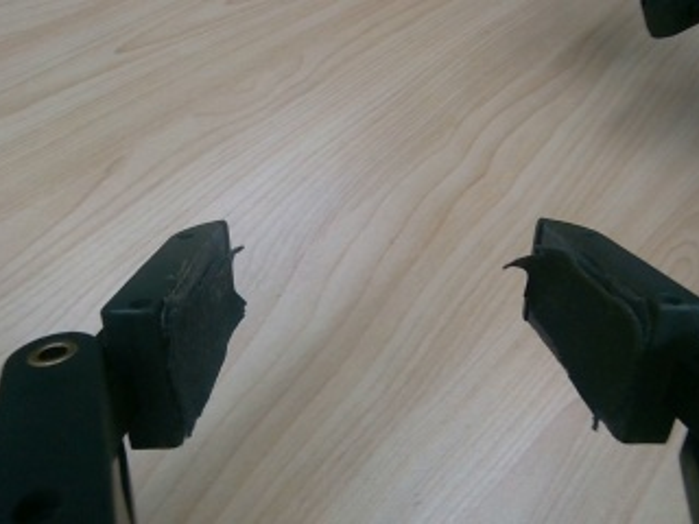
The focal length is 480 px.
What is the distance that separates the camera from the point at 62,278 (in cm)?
19.8

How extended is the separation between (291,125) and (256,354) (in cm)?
12.7

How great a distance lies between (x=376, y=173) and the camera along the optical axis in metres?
0.251

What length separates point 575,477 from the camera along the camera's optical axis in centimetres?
19.5

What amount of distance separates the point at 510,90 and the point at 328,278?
18.1 centimetres

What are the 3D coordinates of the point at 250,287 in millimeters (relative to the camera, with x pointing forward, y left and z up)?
(210, 44, -11)

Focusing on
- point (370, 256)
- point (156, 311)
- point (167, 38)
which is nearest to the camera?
point (156, 311)

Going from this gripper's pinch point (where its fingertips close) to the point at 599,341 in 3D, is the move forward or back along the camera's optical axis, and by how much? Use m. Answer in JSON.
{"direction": "back", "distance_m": 0.027}

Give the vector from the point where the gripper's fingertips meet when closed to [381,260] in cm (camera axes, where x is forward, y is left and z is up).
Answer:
(11.9, -1.0, -0.4)

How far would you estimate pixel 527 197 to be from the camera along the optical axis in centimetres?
26.0

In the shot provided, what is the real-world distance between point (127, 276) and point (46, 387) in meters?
0.152

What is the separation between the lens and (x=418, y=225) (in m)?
0.239

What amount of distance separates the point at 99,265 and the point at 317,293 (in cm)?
9.5

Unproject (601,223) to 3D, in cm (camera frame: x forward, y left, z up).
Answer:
(26.1, -13.9, 2.1)

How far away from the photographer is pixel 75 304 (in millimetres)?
193

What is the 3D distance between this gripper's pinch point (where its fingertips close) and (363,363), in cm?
10.6

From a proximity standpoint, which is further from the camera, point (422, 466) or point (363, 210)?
point (363, 210)

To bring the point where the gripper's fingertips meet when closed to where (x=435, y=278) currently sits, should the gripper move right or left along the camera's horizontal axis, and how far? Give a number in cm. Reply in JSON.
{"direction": "right", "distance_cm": 3.6}

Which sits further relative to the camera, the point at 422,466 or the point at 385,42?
the point at 385,42

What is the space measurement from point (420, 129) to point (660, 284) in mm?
212

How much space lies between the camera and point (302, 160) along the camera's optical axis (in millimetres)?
247

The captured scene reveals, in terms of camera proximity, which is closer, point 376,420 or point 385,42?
point 376,420

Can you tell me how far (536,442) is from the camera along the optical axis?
0.199 m

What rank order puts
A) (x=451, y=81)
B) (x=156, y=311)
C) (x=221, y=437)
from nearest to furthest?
(x=156, y=311), (x=221, y=437), (x=451, y=81)

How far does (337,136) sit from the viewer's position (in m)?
0.258

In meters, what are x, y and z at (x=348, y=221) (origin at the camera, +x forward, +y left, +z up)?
(0.234, 0.001, 0.020)

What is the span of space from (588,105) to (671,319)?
28.3 cm
